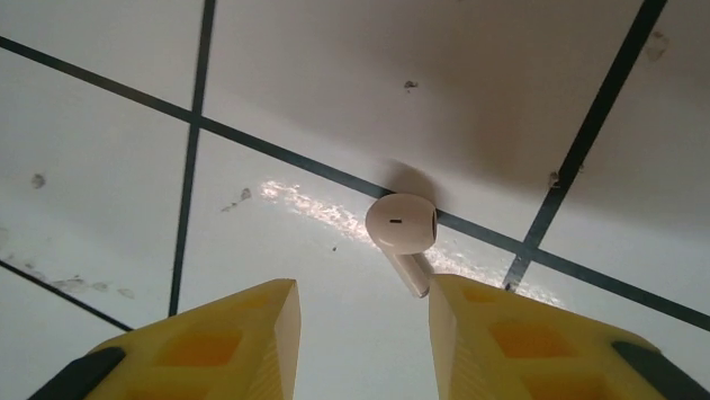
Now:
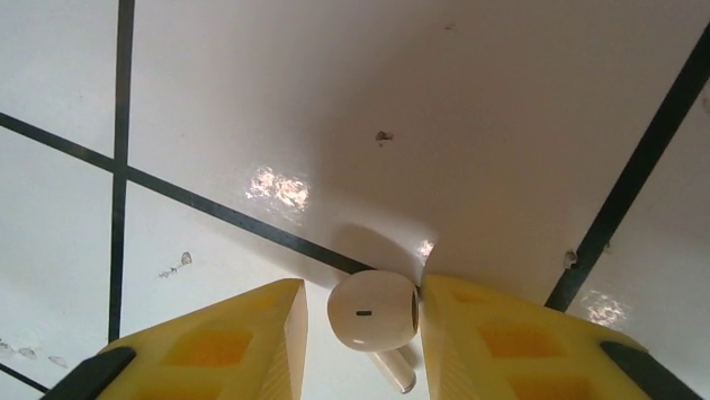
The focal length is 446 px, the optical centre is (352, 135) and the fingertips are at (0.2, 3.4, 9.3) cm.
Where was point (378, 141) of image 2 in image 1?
[406, 88]
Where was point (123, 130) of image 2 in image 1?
[200, 86]
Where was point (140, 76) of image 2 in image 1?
[219, 42]
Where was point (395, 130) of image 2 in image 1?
[419, 79]
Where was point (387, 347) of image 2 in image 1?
[411, 251]
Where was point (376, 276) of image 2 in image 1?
[405, 198]
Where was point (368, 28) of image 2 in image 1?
[400, 0]
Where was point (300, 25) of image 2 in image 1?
out of view
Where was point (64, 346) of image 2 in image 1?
[133, 279]
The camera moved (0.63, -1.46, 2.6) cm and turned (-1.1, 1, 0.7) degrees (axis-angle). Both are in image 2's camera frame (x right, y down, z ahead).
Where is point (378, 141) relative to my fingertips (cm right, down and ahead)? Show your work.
Same point in image 1: (406, 88)
Lens distortion: small
Without the rotation = (406, 88) rotated by (1.1, -1, -0.7) degrees = (398, 79)
Shift in y = 79 - 141 = -62 px
Pixels from centre = 79 - 135 = -56 px
Depth = (focal length * move down - pixels from centre * move ahead) / shift = (446 * (-1.46) - (-56) * 2.6) / (-62) = (-651.16 - (-145.6)) / (-62) = -505.56 / (-62) = 8.2 cm
Right of the camera = (x - centre x) * depth / focal length = (378 - 352) * 8.2 / 446 = 0.5 cm
Down from the camera = (y - centre y) * depth / focal length = (141 - 135) * 8.2 / 446 = 0.1 cm
Offset = (right, down, depth) - fingertips = (0.5, 0.1, 8.2) - (0.2, 3.4, 9.3) = (0.3, -3.3, -1.1) cm
If I closed now, would that point be between the fingertips? no
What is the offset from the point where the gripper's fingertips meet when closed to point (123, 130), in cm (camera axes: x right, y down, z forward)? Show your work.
Same point in image 1: (200, 86)
Lens distortion: small
Without the rotation = (200, 86) rotated by (1.1, -1, -0.7) degrees = (190, 79)
Shift in x = 190 - 123 = 67 px
Pixels from centre = 190 - 352 = -162 px
Depth = (focal length * move right - pixels from centre * move ahead) / shift = (446 * 0.63 - (-162) * 2.6) / 67 = (280.98 - (-421.2)) / 67 = 702.18 / 67 = 10.5 cm
Right of the camera = (x - centre x) * depth / focal length = (123 - 352) * 10.5 / 446 = -5.4 cm
Down from the camera = (y - centre y) * depth / focal length = (130 - 135) * 10.5 / 446 = -0.1 cm
Offset = (right, down, depth) - fingertips = (-5.4, -0.1, 10.5) - (0.2, 3.4, 9.3) = (-5.6, -3.5, 1.2) cm
If I closed now, would that point be between the fingertips? no
